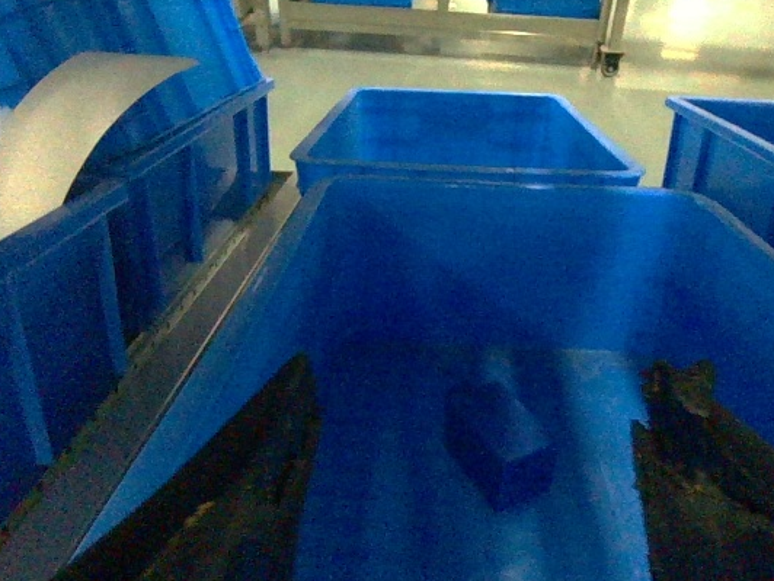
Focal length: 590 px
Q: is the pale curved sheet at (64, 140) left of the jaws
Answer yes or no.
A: yes
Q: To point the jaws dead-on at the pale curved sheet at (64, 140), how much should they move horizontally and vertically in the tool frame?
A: 26.4cm left and 7.3cm down
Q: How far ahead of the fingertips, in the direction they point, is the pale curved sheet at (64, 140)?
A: approx. 31.8cm
